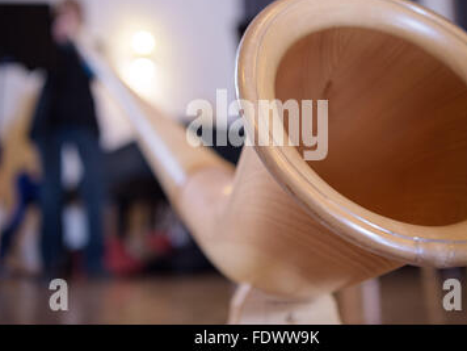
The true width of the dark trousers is 0.39 metres.
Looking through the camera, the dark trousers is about 4.32 metres away.
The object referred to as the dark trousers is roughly 0.88 metres long.
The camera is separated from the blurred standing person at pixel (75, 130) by 4.33 metres.
